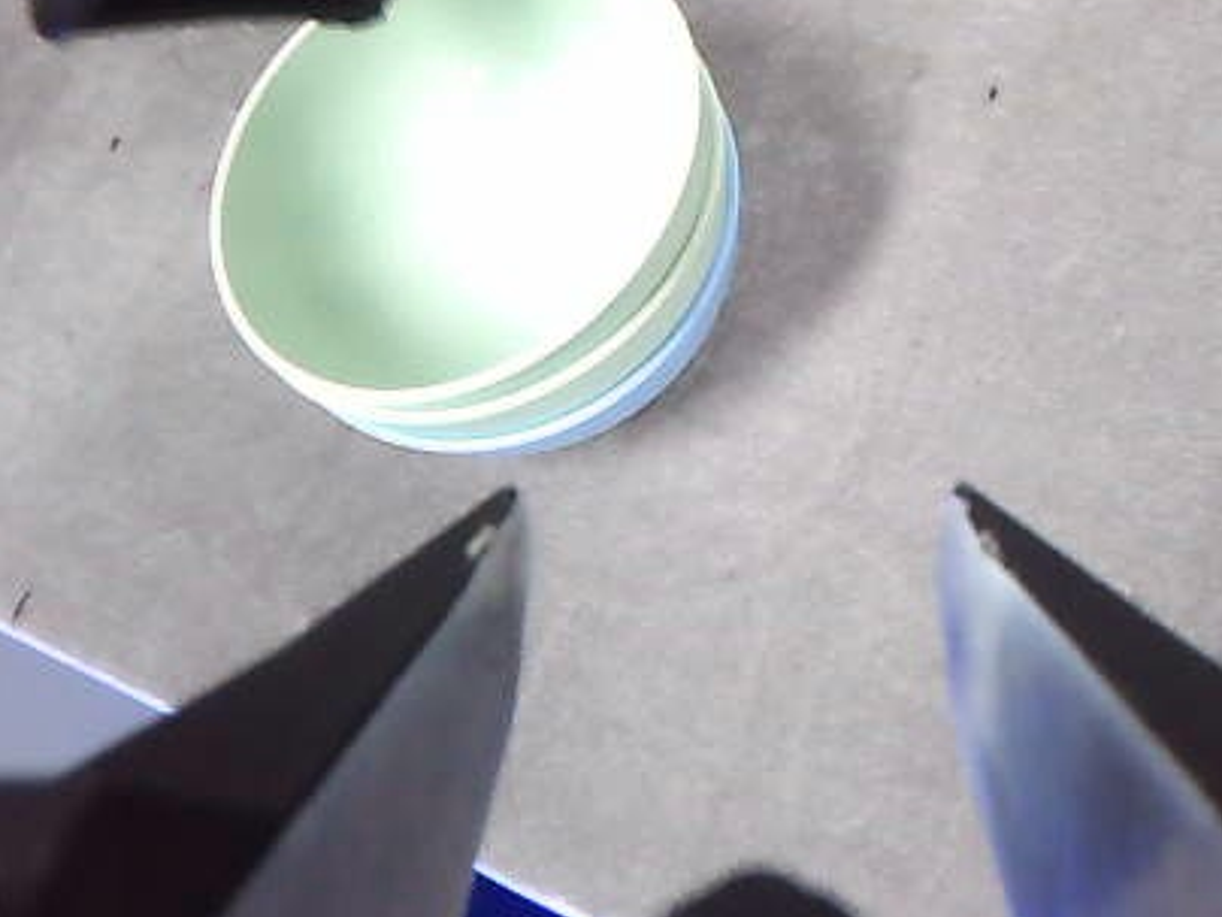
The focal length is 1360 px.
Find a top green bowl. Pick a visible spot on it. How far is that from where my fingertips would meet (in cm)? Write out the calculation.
Where the fingertips would meet: pixel (736, 522), depth ≈ 13.4 cm
Top green bowl: pixel (455, 174), depth ≈ 39.9 cm
Forward = object depth - fingertip depth = 39.9 - 13.4 = 26.5 cm
Right of the fingertips ≈ -8.3 cm
Down from the fingertips ≈ -5.1 cm
Distance = sqrt(forward^2 + right^2 + down^2) = sqrt(26.5^2 + (-8.3)^2 + (-5.1)^2) = 28.2 cm
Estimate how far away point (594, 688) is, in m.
0.366
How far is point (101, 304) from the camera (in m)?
0.450
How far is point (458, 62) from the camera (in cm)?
38.9
